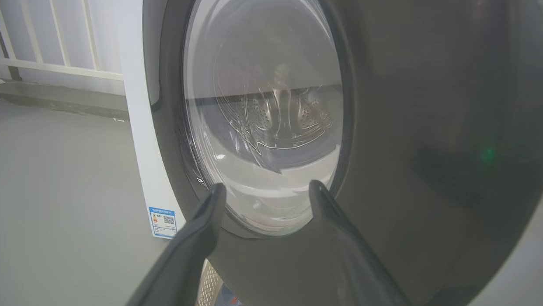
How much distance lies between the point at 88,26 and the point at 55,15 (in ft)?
0.625

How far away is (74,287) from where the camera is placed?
47.9cm

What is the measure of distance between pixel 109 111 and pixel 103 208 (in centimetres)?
83.5

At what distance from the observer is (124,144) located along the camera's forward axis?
1091 mm

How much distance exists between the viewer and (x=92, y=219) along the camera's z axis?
660 mm

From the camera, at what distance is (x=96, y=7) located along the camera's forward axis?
1152mm

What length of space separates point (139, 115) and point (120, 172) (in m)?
0.590

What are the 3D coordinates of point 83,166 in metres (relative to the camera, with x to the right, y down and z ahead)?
(-0.798, 0.055, 0.891)

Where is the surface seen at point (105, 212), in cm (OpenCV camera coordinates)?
(-55.5, 19.8, 69.5)

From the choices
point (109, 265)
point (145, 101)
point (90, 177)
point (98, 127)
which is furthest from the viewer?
point (98, 127)

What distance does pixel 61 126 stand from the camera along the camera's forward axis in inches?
45.47

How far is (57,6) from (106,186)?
1142mm

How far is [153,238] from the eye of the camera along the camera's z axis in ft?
2.081

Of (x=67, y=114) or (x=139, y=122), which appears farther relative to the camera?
(x=67, y=114)

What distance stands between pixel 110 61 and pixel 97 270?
4.168 ft

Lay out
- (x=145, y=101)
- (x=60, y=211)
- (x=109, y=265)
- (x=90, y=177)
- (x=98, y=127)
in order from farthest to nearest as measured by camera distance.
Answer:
(x=98, y=127) → (x=90, y=177) → (x=60, y=211) → (x=109, y=265) → (x=145, y=101)

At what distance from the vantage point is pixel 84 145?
102.9cm

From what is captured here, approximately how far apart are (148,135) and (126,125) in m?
1.021

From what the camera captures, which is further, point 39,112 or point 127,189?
point 39,112

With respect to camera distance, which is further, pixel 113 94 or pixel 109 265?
pixel 113 94

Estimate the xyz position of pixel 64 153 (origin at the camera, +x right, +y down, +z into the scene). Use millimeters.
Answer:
(-944, -1, 950)

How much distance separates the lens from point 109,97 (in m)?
1.412

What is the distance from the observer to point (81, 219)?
65.4 cm
